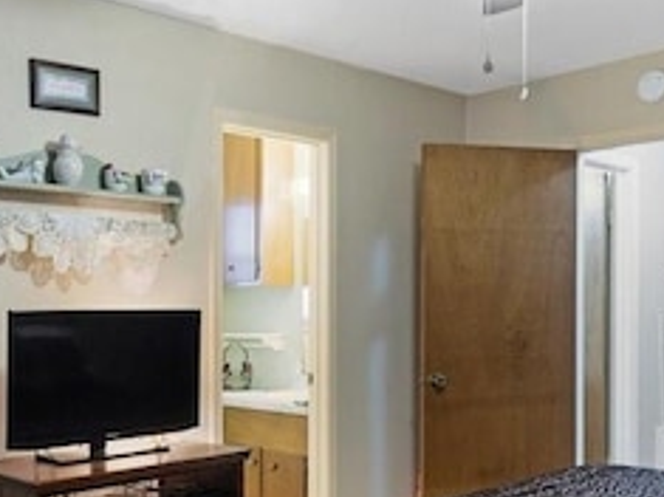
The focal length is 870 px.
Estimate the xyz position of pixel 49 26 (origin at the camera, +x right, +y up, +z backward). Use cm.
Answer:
(-104, 81, -314)

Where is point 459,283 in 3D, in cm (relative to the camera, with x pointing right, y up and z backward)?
(61, -18, -437)

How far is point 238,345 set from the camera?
5.11 m

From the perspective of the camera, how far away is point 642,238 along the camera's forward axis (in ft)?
18.1

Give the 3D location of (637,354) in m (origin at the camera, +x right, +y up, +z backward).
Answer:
(1.81, -0.65, -5.38)

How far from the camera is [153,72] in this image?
3.47 m

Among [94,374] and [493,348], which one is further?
[493,348]

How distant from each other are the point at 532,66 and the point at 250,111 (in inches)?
60.2

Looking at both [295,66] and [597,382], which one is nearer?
[295,66]

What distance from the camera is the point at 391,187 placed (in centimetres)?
451

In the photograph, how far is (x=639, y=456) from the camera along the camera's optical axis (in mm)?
5402

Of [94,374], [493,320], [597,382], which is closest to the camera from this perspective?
[94,374]

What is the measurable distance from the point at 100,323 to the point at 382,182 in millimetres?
1959

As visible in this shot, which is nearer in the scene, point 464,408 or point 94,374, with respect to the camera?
point 94,374

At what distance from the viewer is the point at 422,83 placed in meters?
4.71

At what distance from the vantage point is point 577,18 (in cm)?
375

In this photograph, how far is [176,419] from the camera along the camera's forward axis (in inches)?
122

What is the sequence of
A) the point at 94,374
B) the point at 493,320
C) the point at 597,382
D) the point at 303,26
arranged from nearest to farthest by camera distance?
the point at 94,374 < the point at 303,26 < the point at 493,320 < the point at 597,382

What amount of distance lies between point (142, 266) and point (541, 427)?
226 cm

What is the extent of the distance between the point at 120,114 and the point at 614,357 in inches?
133

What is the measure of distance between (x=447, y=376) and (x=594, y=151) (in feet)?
4.43

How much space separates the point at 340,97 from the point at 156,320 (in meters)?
1.69

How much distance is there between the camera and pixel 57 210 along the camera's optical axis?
121 inches
